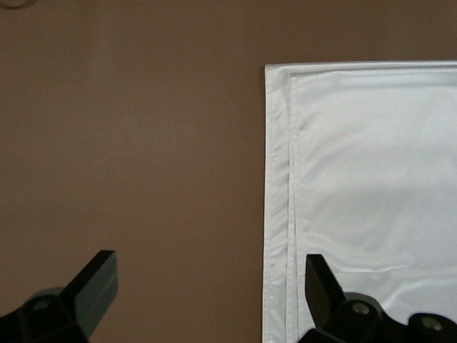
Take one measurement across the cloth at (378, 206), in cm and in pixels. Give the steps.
Physical span ~ 41.5 cm
Endpoints: (378, 62), (378, 300)
Apparent span = 300 - 62 = 238 px
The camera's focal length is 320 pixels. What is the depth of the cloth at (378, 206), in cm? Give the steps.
Depth = focal length * physical span / apparent span = 320 * 41.5 / 238 = 55.8 cm
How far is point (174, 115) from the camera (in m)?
0.575
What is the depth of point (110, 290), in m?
0.143
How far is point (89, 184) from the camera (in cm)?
58.2
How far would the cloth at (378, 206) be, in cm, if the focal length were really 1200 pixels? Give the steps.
Depth = focal length * physical span / apparent span = 1200 * 41.5 / 238 = 209.2 cm
